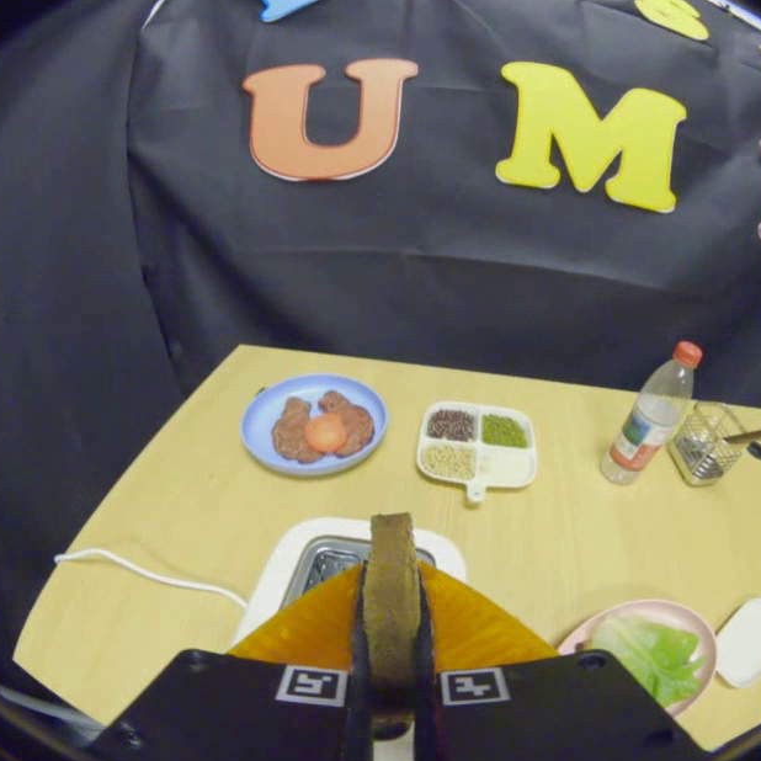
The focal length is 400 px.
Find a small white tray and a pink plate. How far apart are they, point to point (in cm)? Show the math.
Small white tray: pixel (503, 464), depth ≈ 48.8 cm
Pink plate: pixel (650, 608), depth ≈ 28.3 cm
Offset in the image plane ≈ 19.3 cm
Depth offset = 48.8 - 28.3 = 20.5 cm
Total distance = √(offset in the image plane² + depth offset²) = √(19.3² + 20.5²) = 28.2 cm
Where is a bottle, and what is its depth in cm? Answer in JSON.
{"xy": [650, 424], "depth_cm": 41.7}
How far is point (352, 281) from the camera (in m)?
0.710
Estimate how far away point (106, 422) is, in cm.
70.7
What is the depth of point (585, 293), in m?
0.684
